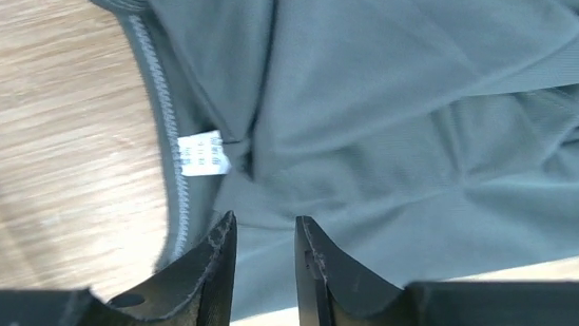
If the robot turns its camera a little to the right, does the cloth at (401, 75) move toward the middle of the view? yes
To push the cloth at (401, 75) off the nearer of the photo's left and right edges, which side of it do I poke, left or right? left
